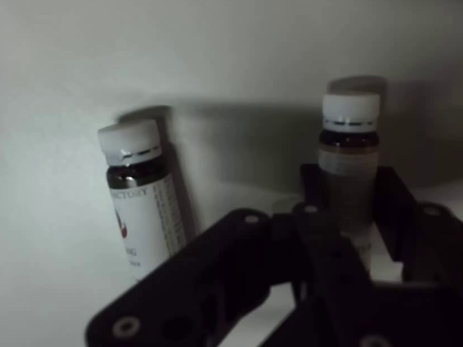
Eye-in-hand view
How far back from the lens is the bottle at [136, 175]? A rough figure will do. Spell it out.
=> fifteen centimetres
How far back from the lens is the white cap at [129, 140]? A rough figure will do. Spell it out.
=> fifteen centimetres
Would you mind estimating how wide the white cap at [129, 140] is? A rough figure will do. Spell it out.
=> two centimetres
